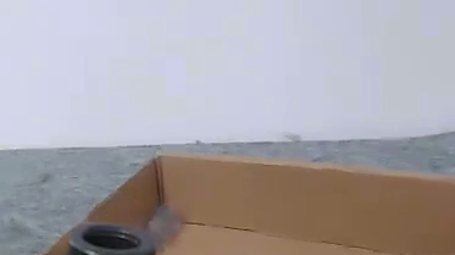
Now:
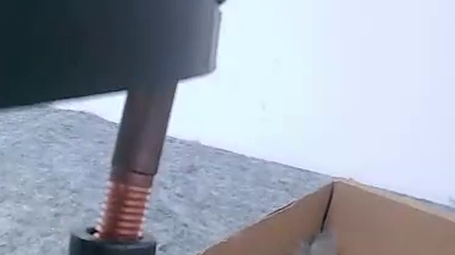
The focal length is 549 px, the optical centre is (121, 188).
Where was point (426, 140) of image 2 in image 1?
[246, 88]
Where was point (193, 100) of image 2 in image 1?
[32, 109]
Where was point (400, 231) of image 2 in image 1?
[221, 185]
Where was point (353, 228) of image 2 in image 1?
[184, 195]
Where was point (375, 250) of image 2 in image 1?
[208, 209]
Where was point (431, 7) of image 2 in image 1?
out of view
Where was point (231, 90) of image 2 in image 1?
[63, 91]
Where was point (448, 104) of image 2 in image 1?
[252, 50]
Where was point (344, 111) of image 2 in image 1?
[168, 82]
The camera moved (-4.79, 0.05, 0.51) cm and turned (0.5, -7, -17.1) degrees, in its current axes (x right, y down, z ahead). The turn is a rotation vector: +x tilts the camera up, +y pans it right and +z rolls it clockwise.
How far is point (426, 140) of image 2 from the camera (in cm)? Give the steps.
In image 1: (246, 88)
Lens distortion: small
Without the rotation = (246, 88) rotated by (-0.5, 7, 17.1) degrees = (342, 142)
Parallax in x = 342 - 426 = -84 px
Pixels from centre = 342 - 121 = 221 px
Depth = (focal length * move right - pixels from centre * move ahead) / parallax = (549 * (-4.79) - 221 * 0.51) / (-84) = (-2629.71 - 112.71) / (-84) = -2742.42 / (-84) = 32.6 cm
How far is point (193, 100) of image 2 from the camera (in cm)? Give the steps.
In image 1: (32, 109)
Lens distortion: small
Without the rotation = (32, 109) rotated by (-0.5, 7, 17.1) degrees = (125, 102)
Parallax in x = 125 - 193 = -68 px
Pixels from centre = 125 - 121 = 4 px
Depth = (focal length * move right - pixels from centre * move ahead) / parallax = (549 * (-4.79) - 4 * 0.51) / (-68) = (-2629.71 - 2.04) / (-68) = -2631.75 / (-68) = 38.7 cm
